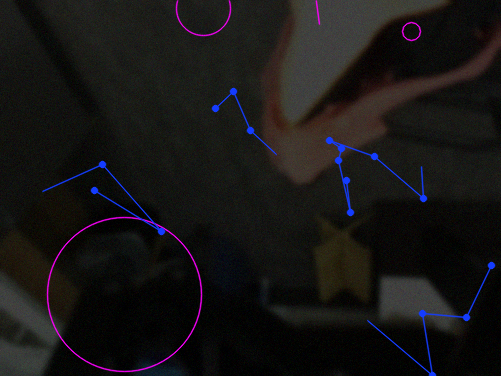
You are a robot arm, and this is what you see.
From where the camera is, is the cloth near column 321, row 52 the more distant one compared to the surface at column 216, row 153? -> No
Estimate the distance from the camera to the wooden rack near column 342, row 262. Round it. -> About 2.1 m
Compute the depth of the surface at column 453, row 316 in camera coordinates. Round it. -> About 1.7 m
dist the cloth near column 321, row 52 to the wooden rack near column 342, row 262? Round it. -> About 1.8 m
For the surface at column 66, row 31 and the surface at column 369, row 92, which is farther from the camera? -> The surface at column 66, row 31
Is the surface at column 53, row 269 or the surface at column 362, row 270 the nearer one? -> The surface at column 53, row 269
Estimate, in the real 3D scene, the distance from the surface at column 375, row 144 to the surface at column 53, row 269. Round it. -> About 1.4 m
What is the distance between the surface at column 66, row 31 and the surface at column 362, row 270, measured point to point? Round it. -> About 1.8 m
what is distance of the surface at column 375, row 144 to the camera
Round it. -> About 1.7 m
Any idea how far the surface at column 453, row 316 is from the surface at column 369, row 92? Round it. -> About 1.4 m
